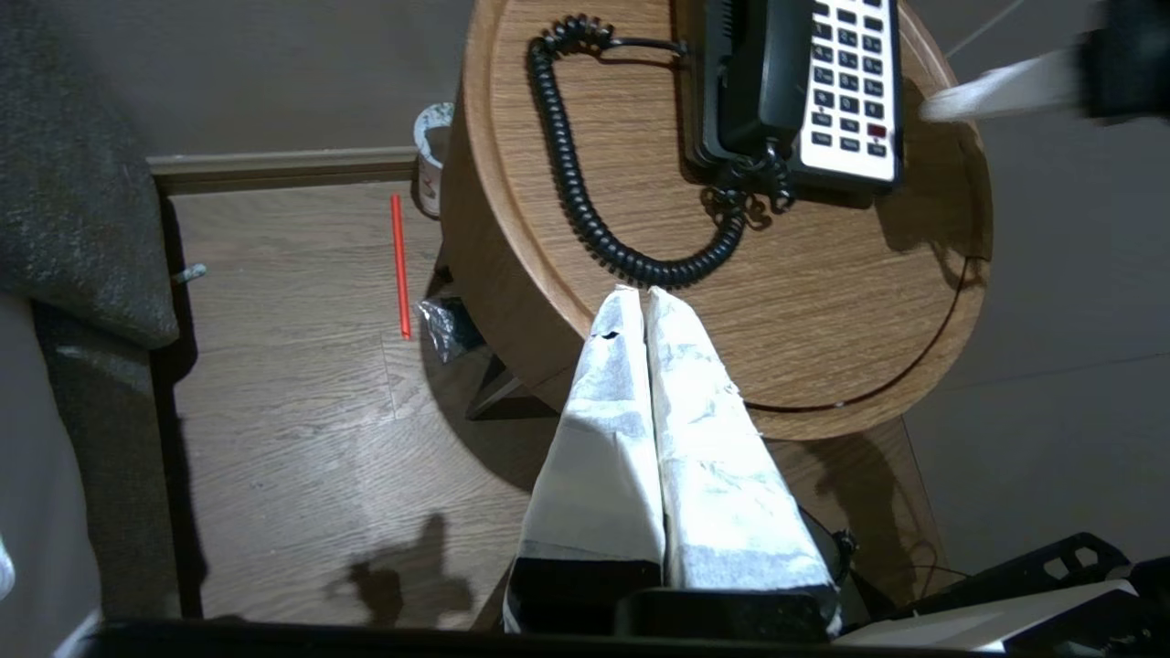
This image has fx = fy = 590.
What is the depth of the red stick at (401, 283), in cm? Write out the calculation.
Physical size ≈ 23.7 cm
Opposite edges: (394, 194), (406, 339)
Size in pixels = √((406 − 394)² + (339 − 194)²) = 145 px
Distance = focal length × physical size / size in pixels = 590 × 23.7 / 145 = 96.4 cm
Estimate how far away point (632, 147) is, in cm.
37.3
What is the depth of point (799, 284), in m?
0.394
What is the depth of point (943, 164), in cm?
45.6
